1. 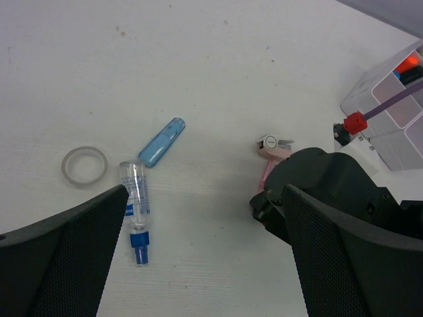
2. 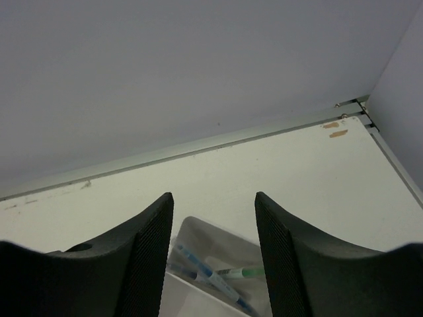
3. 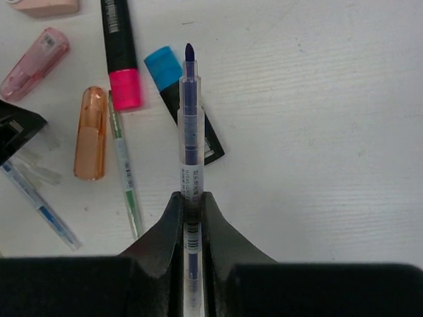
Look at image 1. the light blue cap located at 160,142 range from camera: 353 mm
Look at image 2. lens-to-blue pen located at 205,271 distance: 223 mm
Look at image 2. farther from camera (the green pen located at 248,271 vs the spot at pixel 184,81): The spot at pixel 184,81
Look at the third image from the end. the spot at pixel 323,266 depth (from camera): 96 mm
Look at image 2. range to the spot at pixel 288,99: 421 mm
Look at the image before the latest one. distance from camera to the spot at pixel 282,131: 432 mm
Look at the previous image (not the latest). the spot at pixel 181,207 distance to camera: 365 mm
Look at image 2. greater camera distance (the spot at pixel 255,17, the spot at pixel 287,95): The spot at pixel 287,95
